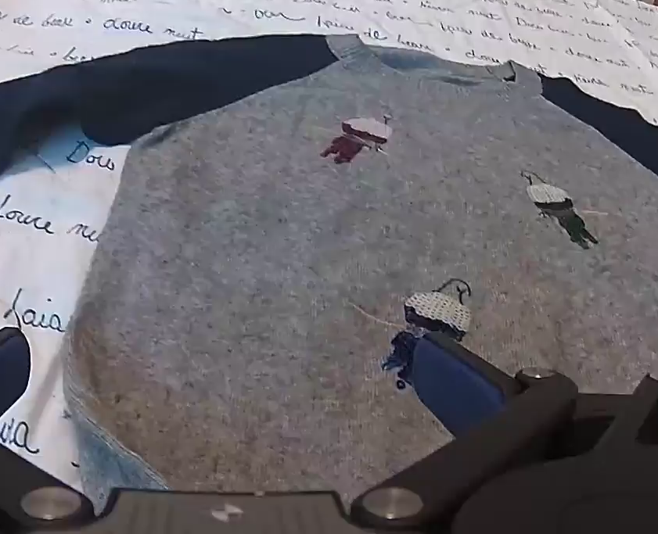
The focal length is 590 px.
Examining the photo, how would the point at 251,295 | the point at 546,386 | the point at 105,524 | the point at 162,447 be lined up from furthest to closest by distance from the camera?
the point at 251,295, the point at 162,447, the point at 546,386, the point at 105,524

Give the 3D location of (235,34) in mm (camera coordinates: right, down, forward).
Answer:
(-92, -238, 561)

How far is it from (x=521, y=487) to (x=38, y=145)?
38.6 cm

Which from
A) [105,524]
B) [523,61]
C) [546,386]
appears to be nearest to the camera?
[105,524]

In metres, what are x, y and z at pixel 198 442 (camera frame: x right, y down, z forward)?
(-0.058, 0.083, 0.258)

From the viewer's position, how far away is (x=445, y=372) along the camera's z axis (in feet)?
0.426

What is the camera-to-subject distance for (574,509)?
0.062 m

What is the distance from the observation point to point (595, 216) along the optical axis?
400 mm

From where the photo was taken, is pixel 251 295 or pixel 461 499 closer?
pixel 461 499

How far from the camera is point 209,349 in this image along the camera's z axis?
29.0cm

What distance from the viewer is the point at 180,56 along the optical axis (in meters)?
0.472

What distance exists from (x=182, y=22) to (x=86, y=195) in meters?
0.318

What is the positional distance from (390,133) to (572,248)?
163mm

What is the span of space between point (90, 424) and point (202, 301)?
0.090 metres

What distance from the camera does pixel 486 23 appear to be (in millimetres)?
694

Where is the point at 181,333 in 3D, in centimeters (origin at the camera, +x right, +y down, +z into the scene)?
(-7.4, 3.5, 29.0)

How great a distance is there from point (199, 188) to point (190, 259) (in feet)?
0.190

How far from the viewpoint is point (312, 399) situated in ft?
0.937

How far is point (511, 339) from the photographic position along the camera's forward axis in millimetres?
314

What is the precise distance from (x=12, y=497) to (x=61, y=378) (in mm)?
221

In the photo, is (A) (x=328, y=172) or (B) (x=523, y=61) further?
(B) (x=523, y=61)

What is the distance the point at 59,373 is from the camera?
0.861 ft

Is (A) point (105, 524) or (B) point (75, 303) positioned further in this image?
(B) point (75, 303)
